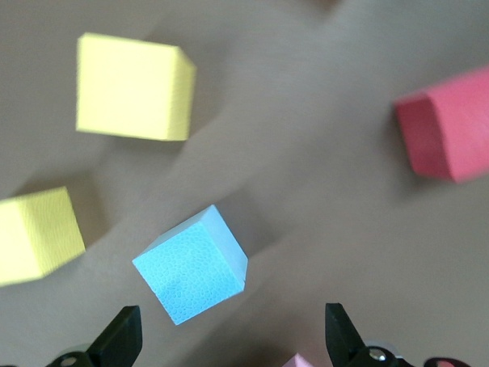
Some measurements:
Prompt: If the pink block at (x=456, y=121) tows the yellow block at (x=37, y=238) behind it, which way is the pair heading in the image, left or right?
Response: right

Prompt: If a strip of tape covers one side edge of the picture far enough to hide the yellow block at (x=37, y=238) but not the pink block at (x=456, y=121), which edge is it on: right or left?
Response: left

